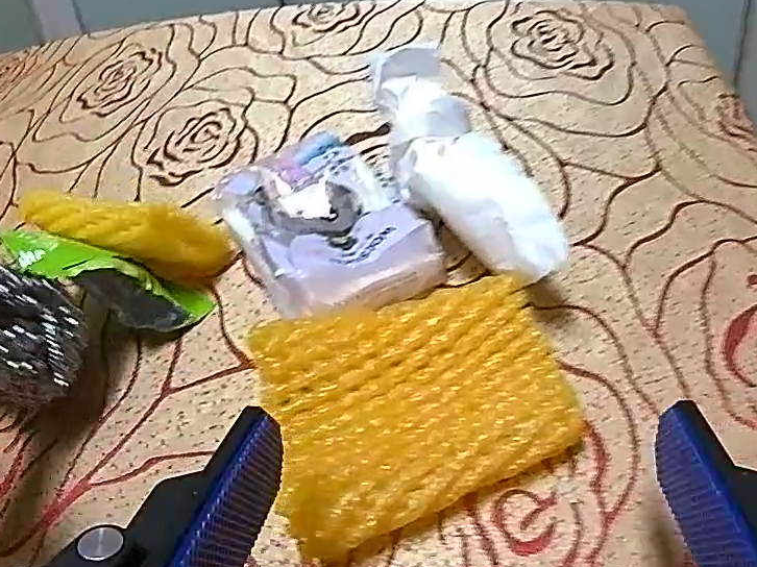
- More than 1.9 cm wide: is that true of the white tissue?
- yes
